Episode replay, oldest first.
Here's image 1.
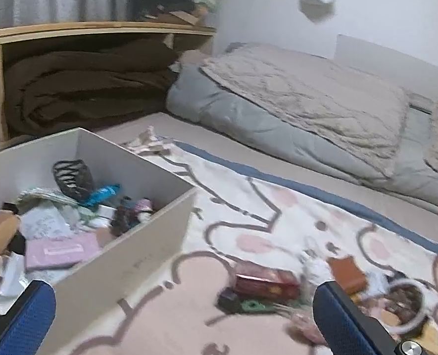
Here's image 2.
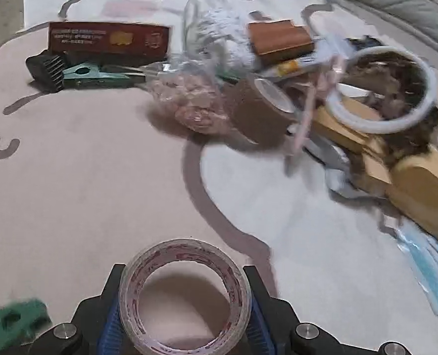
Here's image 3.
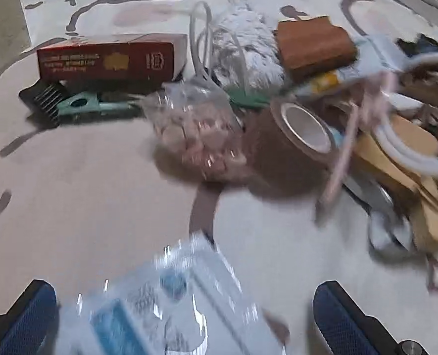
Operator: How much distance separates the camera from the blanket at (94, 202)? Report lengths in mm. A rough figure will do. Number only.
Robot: 143
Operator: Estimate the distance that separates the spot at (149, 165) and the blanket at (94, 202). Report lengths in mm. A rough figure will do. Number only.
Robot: 35
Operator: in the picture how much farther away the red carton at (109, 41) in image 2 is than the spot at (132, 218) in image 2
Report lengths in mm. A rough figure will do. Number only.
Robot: 41
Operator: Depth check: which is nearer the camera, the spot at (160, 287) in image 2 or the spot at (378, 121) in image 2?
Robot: spot at (160, 287) in image 2
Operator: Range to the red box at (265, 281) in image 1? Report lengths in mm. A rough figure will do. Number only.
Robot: 367
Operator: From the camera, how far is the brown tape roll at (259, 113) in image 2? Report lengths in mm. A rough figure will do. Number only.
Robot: 177
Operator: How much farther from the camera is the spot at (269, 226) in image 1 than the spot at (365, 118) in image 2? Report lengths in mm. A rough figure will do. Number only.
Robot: 355
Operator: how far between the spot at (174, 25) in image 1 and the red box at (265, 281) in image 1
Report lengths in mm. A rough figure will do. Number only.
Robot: 1035
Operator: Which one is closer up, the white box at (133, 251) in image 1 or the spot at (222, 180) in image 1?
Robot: white box at (133, 251) in image 1
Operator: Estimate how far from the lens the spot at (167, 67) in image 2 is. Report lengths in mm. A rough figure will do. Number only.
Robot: 178
